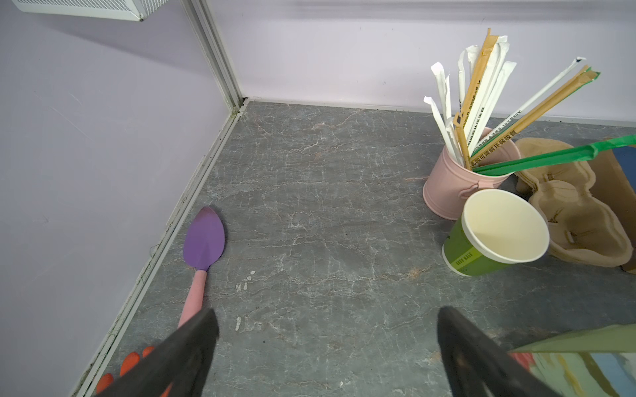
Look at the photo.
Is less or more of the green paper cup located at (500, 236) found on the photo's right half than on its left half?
more
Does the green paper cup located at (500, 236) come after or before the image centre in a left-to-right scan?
after
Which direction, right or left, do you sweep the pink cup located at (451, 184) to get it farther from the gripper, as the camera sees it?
right
